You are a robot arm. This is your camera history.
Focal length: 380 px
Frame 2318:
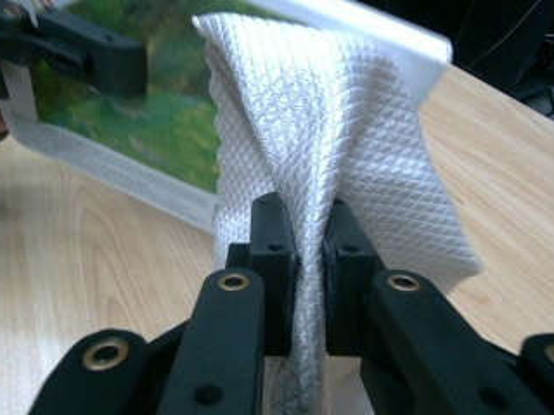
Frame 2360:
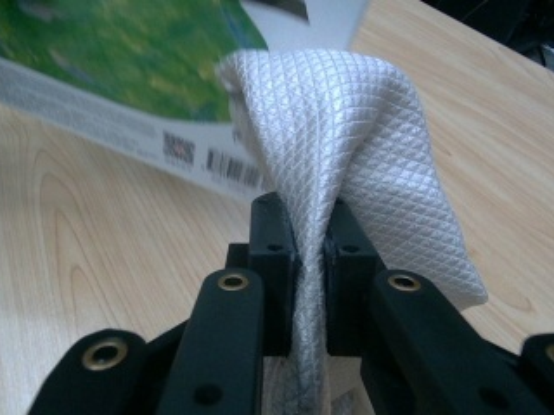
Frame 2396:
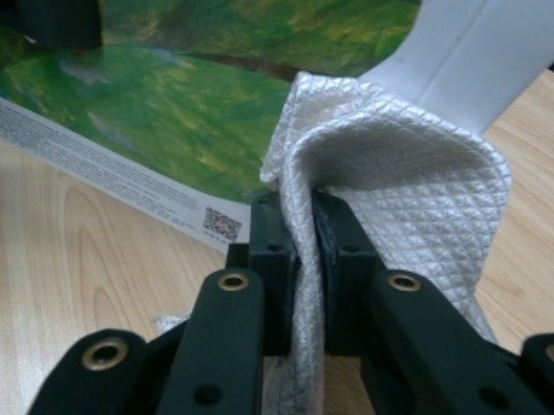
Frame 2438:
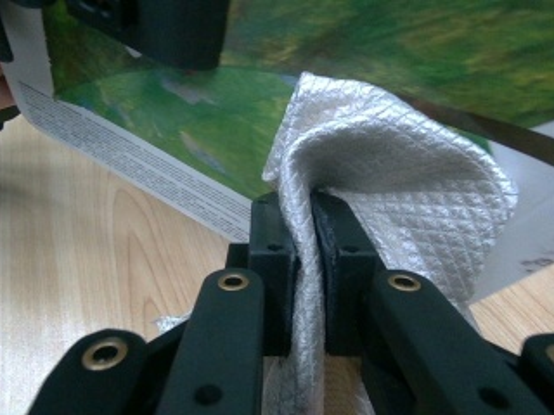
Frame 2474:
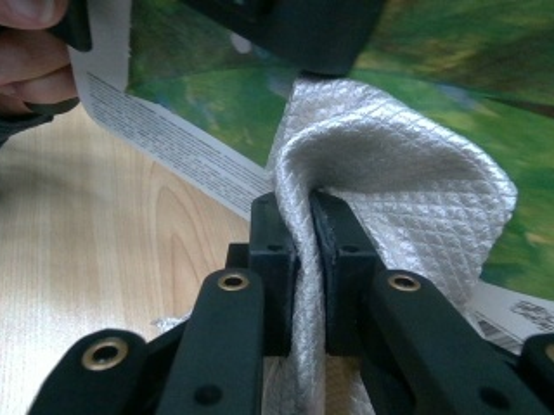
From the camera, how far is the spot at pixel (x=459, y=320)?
6.3 cm, roughly.

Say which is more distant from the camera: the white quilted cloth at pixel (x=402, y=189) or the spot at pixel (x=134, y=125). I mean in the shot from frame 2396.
Probably the spot at pixel (x=134, y=125).

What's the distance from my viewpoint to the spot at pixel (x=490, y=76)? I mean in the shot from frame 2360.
I'd estimate 38.1 cm.

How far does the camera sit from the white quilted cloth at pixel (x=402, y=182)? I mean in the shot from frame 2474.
Around 8.2 cm.

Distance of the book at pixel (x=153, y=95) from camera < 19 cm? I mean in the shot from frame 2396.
yes

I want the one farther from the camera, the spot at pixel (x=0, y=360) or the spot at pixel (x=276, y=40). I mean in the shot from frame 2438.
The spot at pixel (x=0, y=360) is the farther one.

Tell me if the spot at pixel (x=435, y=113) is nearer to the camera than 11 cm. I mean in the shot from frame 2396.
yes

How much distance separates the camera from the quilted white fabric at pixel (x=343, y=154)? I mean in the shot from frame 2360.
The depth is 8.9 cm.

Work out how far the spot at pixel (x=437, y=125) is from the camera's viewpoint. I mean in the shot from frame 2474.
It's roughly 6.4 cm from the lens.

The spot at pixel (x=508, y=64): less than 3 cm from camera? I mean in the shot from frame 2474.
no

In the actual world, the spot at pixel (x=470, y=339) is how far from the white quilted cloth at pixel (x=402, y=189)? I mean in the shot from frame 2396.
Close to 4.2 cm.

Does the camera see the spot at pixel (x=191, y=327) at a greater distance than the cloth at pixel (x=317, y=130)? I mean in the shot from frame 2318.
no

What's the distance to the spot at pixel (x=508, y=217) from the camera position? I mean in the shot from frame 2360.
26.8 cm, roughly.

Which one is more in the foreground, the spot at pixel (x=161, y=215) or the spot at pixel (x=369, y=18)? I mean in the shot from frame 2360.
Looks like the spot at pixel (x=161, y=215).

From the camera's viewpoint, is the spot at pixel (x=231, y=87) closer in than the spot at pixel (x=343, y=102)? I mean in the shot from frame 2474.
no

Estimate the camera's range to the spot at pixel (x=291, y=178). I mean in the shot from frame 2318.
Roughly 9.4 cm from the viewpoint.

